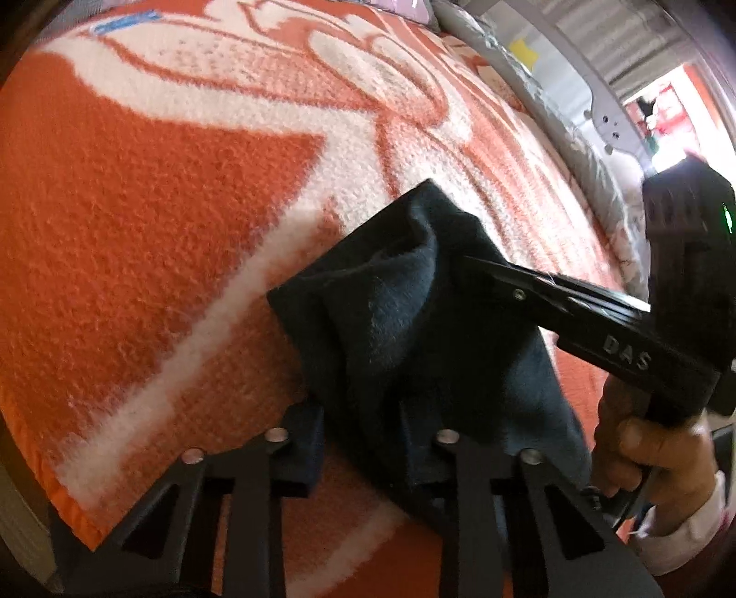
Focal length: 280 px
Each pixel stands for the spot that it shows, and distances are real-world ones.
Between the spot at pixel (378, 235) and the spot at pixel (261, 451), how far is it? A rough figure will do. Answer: 10 cm
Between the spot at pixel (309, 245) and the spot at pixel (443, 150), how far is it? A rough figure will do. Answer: 21 cm
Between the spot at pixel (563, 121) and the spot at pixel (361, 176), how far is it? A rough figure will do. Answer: 95 cm
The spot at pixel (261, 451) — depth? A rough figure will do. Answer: 7 cm
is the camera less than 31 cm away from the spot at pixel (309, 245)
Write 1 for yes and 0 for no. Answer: 1
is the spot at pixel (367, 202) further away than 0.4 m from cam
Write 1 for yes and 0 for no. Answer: 0
